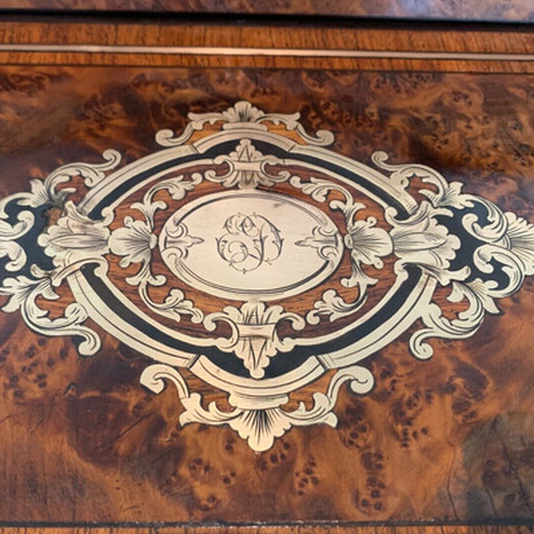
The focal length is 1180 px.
How long is the oval central medallion physically? Reply in plain English.
Answer: Roughly 4.9 centimetres at its longest.
